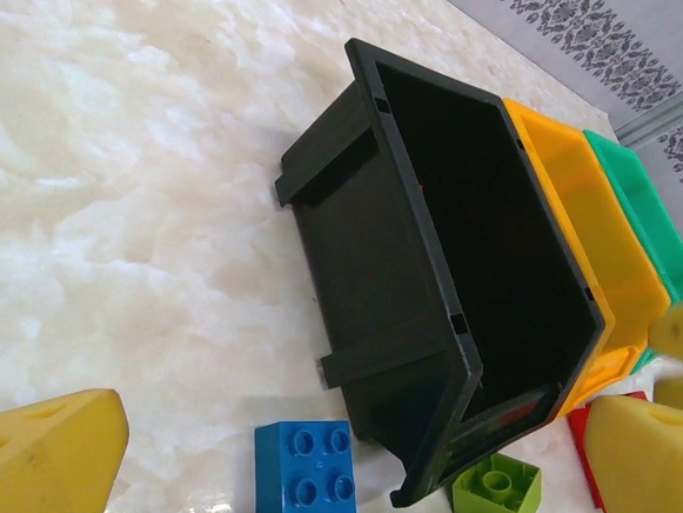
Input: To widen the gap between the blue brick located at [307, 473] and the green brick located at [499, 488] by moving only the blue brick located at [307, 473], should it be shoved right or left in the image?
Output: left
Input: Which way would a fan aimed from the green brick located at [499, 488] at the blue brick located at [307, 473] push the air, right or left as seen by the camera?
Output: left
